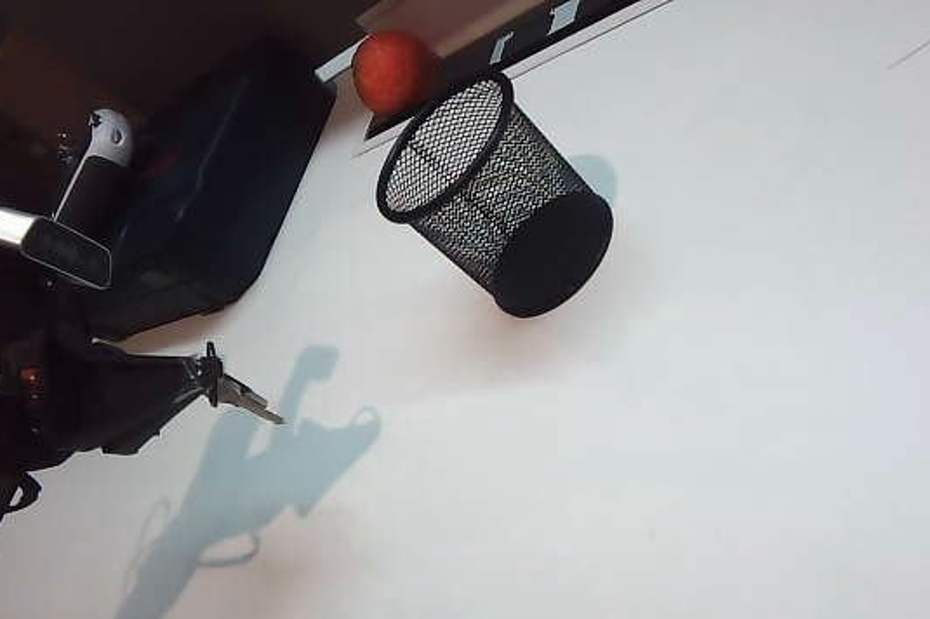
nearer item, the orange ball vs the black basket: black basket
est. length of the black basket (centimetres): 12.8
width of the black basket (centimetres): 7.8
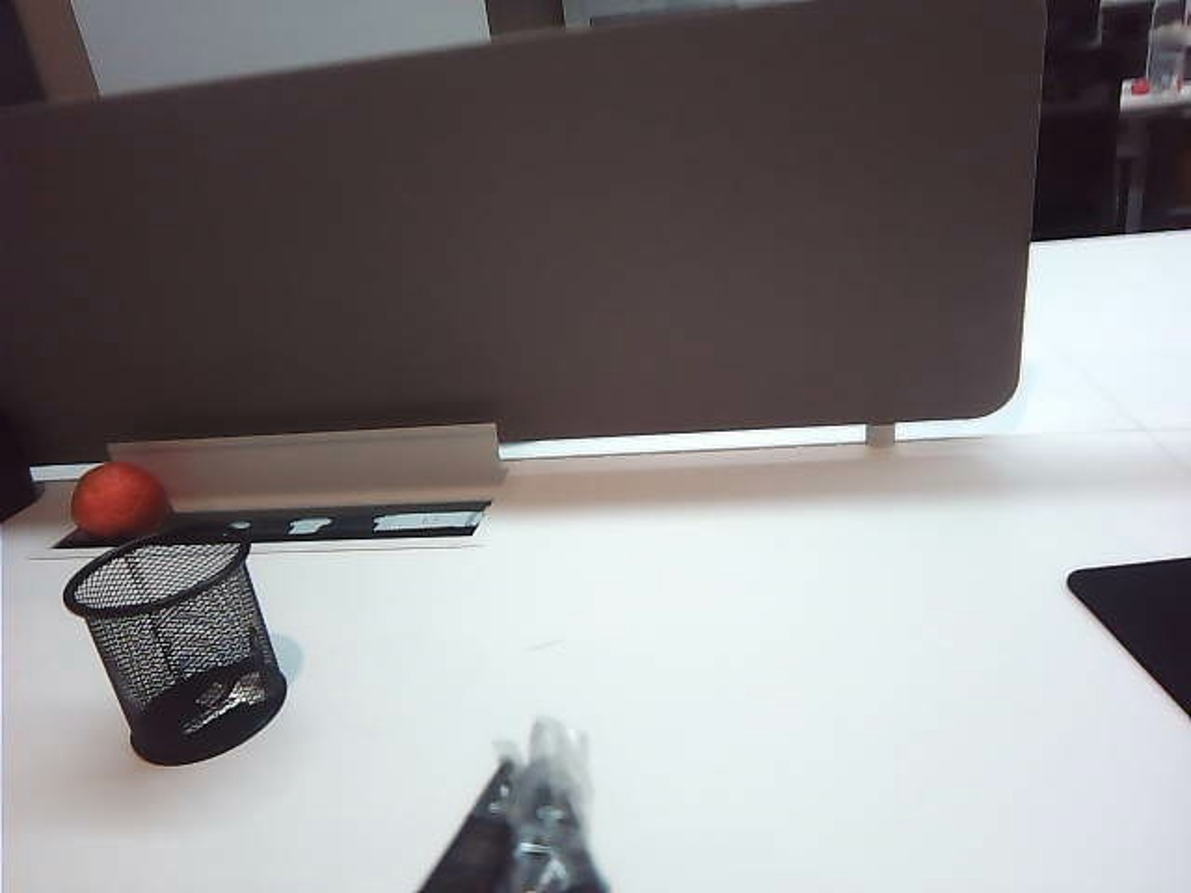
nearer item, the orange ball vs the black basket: black basket
